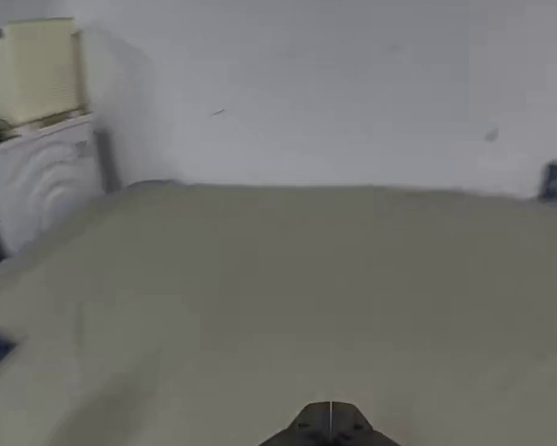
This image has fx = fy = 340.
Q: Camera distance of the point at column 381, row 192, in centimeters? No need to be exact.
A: Looking through the camera, the point at column 381, row 192 is about 105 cm away.
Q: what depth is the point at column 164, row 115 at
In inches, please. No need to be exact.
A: In this image, the depth of the point at column 164, row 115 is roughly 53 in.
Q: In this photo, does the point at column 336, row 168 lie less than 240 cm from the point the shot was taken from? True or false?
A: True.
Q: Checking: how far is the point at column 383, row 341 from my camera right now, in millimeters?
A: From the lens, the point at column 383, row 341 is about 435 mm away.
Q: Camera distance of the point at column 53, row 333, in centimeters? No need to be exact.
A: Relative to the camera, the point at column 53, row 333 sits at a depth of 51 cm.
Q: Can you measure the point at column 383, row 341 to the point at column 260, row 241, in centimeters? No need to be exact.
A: The straight-line distance between the point at column 383, row 341 and the point at column 260, row 241 is 40 cm.
